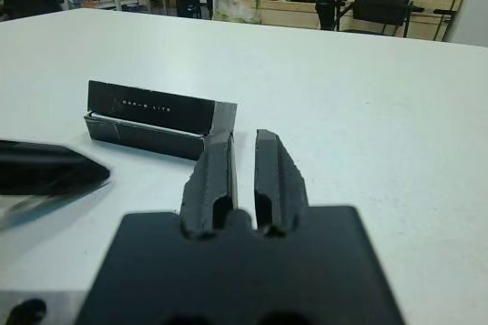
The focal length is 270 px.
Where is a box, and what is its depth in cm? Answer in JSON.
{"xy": [158, 122], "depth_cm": 21.8}
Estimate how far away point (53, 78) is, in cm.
35.7
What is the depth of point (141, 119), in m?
0.223
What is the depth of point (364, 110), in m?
0.305
